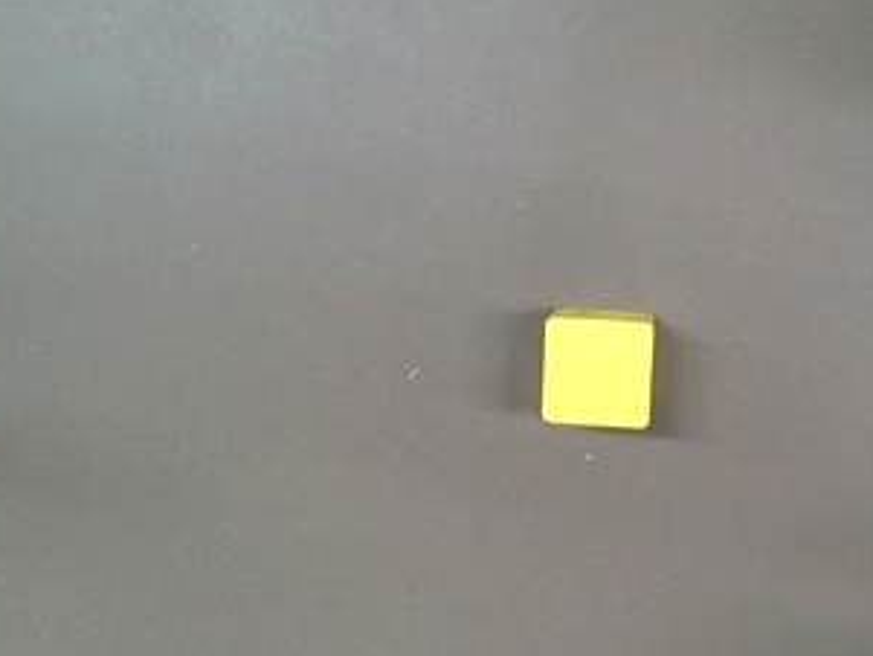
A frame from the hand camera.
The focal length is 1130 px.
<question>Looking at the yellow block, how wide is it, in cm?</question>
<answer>around 5.0 cm</answer>
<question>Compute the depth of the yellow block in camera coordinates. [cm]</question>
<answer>around 52.1 cm</answer>
